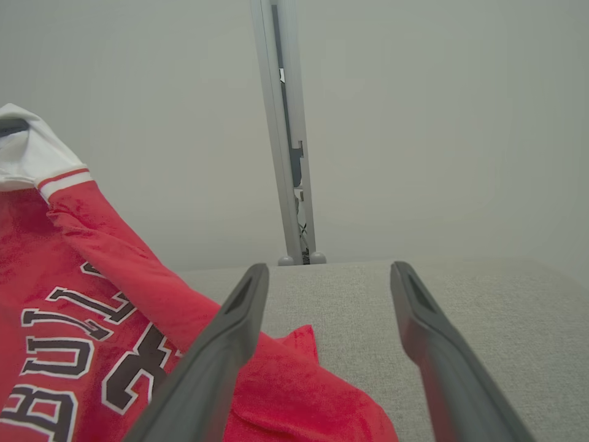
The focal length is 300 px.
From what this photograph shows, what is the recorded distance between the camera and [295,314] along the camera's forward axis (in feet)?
1.02

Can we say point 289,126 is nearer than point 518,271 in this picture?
No

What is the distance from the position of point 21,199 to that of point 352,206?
542 millimetres

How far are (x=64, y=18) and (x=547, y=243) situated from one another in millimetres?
1088

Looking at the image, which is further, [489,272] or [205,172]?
[205,172]

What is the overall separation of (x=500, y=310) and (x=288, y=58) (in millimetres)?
552

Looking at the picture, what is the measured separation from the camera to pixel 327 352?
0.25 meters

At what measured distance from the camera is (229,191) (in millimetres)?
683

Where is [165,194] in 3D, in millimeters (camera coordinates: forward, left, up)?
(694, 278, 56)

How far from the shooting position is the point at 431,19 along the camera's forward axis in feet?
1.78

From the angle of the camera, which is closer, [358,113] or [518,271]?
[518,271]

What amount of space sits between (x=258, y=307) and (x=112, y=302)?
0.696ft

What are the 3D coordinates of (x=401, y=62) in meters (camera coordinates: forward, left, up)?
(0.572, -0.200, 0.296)

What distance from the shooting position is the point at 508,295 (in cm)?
30.3

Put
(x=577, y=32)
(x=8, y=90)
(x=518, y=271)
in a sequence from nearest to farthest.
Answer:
(x=518, y=271)
(x=577, y=32)
(x=8, y=90)

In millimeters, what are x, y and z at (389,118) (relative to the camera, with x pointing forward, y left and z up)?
(607, -189, 205)

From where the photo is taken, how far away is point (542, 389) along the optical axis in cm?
19.3

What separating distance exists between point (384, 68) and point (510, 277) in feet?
1.44

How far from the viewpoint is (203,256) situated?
741 millimetres

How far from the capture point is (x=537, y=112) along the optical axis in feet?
1.85

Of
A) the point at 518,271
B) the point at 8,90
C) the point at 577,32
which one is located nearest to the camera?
the point at 518,271

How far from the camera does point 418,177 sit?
2.091 feet

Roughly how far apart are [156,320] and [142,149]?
1.748 ft
